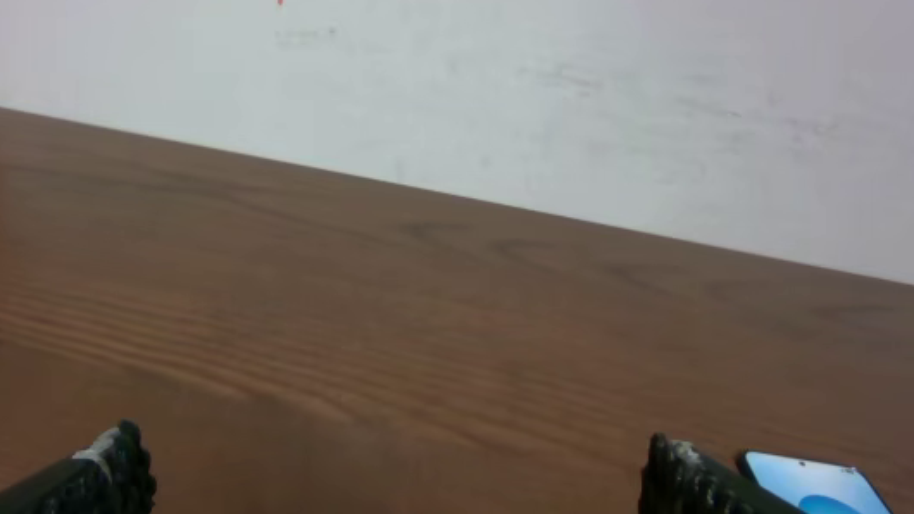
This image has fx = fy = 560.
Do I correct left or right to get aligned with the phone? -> right
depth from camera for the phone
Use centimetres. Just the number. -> 31.7
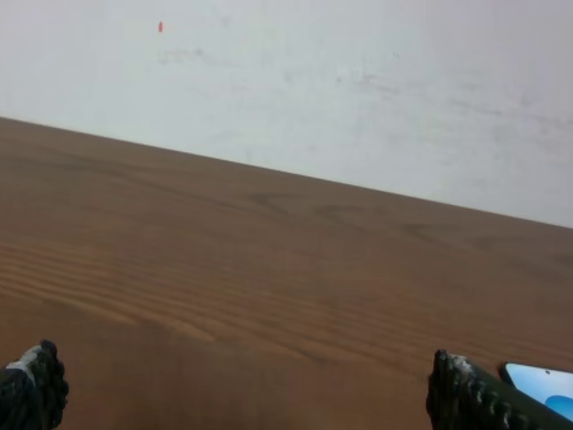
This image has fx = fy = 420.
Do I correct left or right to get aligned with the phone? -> right
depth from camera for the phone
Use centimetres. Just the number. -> 31.7
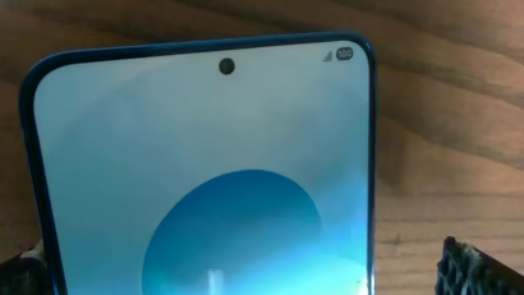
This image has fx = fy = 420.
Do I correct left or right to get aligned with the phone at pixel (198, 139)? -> left
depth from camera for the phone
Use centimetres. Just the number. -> 8.7
